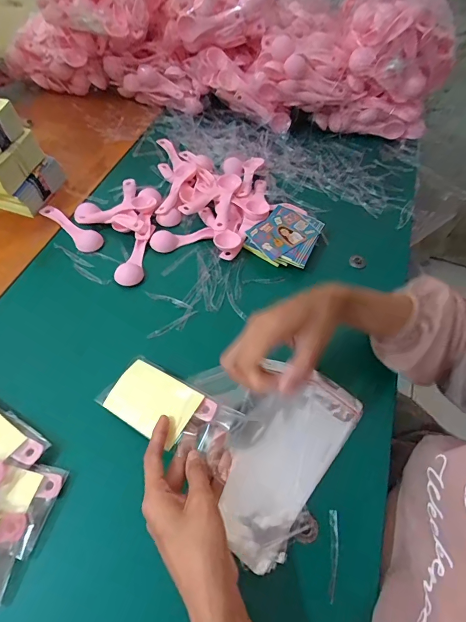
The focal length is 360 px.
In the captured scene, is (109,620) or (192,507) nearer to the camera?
(192,507)

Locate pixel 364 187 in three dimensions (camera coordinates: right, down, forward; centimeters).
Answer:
(21.0, -19.7, 57.9)

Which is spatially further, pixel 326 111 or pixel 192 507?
pixel 326 111

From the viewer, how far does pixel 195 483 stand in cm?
28.6

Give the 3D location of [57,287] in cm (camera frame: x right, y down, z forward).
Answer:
(-22.6, -3.0, 46.3)

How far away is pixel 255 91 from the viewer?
60.7 cm

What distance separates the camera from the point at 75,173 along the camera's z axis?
574mm

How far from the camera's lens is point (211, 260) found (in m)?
0.494

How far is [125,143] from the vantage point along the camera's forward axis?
2.039 feet

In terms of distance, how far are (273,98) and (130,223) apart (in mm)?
342

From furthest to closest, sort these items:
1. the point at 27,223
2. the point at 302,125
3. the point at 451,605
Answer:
the point at 302,125, the point at 27,223, the point at 451,605

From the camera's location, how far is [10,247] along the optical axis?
483 mm

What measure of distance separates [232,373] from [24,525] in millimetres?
223

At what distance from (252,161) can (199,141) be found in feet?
0.355

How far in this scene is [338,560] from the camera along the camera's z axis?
12.60 inches

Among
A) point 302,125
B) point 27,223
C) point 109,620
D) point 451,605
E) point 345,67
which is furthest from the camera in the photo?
point 302,125

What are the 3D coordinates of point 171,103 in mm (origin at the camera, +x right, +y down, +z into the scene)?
(-111, -377, 655)

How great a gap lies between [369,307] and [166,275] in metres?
0.257

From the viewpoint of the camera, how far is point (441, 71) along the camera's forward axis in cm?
55.7

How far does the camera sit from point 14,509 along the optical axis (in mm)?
312

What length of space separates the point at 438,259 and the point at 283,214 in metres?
1.252

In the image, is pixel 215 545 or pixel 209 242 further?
pixel 209 242

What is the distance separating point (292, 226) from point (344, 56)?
31.1cm
